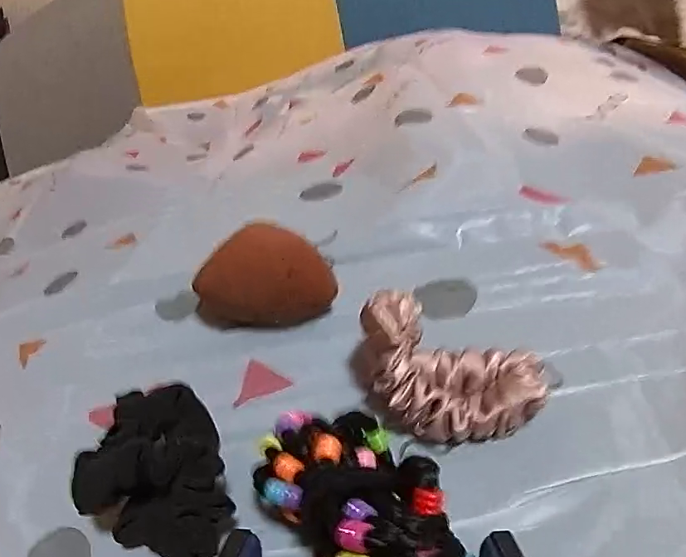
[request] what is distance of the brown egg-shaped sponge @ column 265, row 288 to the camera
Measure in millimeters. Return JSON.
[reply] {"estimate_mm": 219}
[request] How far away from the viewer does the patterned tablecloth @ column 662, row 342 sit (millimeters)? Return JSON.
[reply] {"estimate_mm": 179}
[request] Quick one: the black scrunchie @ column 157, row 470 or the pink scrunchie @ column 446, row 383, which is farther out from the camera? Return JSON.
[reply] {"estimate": "pink scrunchie"}
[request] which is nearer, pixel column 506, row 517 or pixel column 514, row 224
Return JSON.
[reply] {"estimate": "pixel column 506, row 517"}
